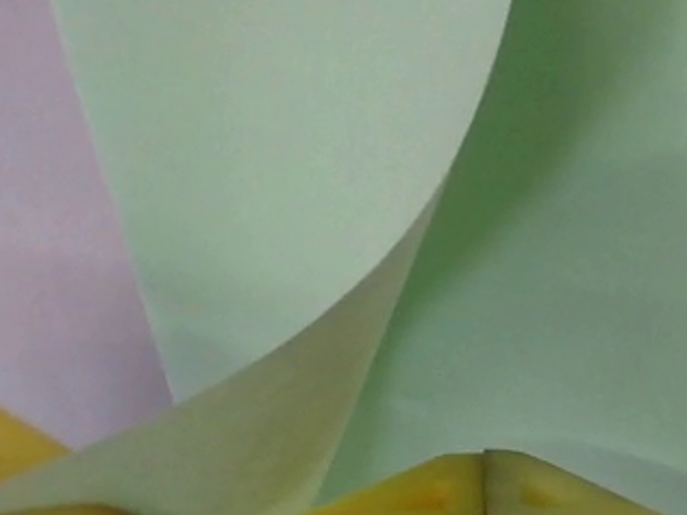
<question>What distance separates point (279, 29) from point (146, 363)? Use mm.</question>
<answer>~80 millimetres.</answer>
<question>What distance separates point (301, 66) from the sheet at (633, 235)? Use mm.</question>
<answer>~51 millimetres.</answer>
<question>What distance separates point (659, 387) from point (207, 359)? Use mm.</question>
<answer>~85 millimetres.</answer>
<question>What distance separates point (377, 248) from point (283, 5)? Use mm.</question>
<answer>~35 millimetres.</answer>
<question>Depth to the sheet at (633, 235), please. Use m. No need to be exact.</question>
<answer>~0.09 metres.</answer>
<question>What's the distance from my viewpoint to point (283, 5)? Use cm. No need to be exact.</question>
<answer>~11 centimetres.</answer>
